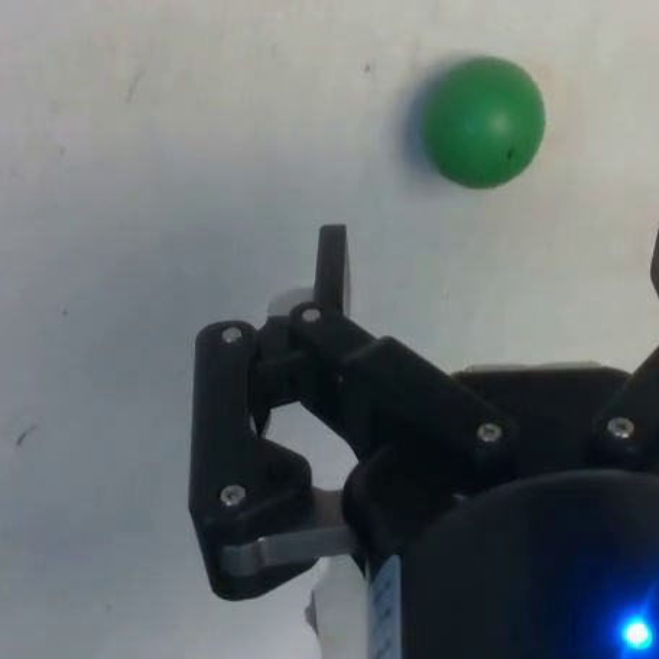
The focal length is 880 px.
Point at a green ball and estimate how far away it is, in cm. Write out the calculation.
Position in the image: (484, 109)
Endpoints: (483, 58), (483, 187)
Span in the image = 187 − 58 = 129 px
Actual span ≈ 4.2 cm
Depth = focal length × actual span / span in the image = 880 × 4.2 / 129 = 28.7 cm
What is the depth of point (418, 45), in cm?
31.2
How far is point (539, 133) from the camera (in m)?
0.304
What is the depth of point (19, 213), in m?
0.332
